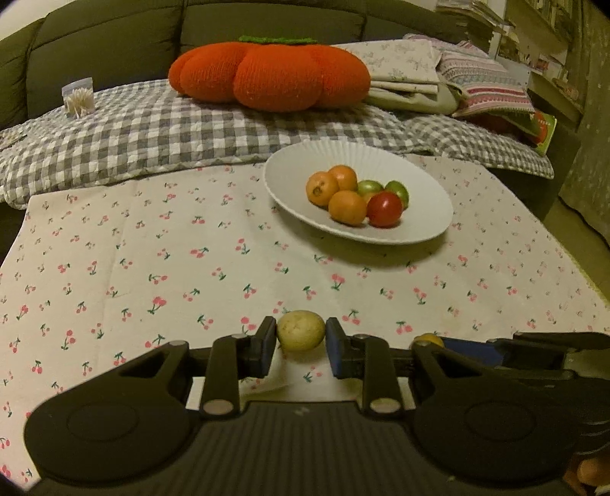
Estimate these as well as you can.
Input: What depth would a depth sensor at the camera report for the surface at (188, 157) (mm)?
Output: 336 millimeters
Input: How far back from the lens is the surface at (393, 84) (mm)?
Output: 535 millimeters
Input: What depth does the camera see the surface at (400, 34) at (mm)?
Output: 736 millimeters
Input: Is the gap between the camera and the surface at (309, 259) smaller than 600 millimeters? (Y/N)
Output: Y
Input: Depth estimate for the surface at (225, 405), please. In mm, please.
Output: 62 millimeters
